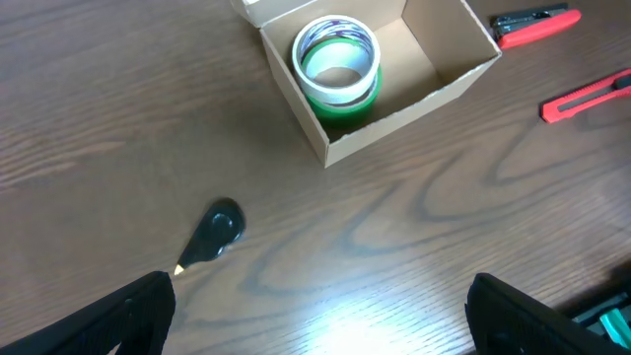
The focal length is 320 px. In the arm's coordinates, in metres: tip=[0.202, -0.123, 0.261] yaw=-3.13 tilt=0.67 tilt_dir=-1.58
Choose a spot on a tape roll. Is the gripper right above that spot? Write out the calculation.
Tape roll: pixel (331, 26)
Where the gripper would land: (313, 258)
Offset right in the picture ≈ 0.017 m
Offset up in the picture ≈ 0.239 m
Picture right, in the arm's axes = (cos(yaw), sin(yaw)) = (cos(-3.13), sin(-3.13)) = (-1.000, -0.012)
Picture up, in the arm's axes = (-sin(yaw), cos(yaw)) = (0.012, -1.000)
Move = offset right * picture right + offset up * picture up = 0.017 * (-1.000, -0.012) + 0.239 * (0.012, -1.000) = (-0.014, -0.239) m
Target = tip + move = (0.202, -0.123) + (-0.014, -0.239) = (0.188, -0.362) m
Distance to move = sqrt((-0.014)^2 + (-0.239)^2) = 0.239 m
Lined up (within 0.02 m)? 0.239 >= 0.02, so no
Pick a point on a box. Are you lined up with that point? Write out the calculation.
Box: pixel (439, 47)
Where the gripper would land: (313, 258)
Offset right in the picture ≈ 0.147 m
Offset up in the picture ≈ 0.243 m
Picture right, in the arm's axes = (cos(yaw), sin(yaw)) = (cos(-3.13), sin(-3.13)) = (-1.000, -0.012)
Picture up, in the arm's axes = (-sin(yaw), cos(yaw)) = (0.012, -1.000)
Move = offset right * picture right + offset up * picture up = 0.147 * (-1.000, -0.012) + 0.243 * (0.012, -1.000) = (-0.144, -0.245) m
Target = tip + move = (0.202, -0.123) + (-0.144, -0.245) = (0.058, -0.368) m
Distance to move = sqrt((-0.144)^2 + (-0.245)^2) = 0.284 m
Lined up (within 0.02 m)? 0.284 >= 0.02, so no
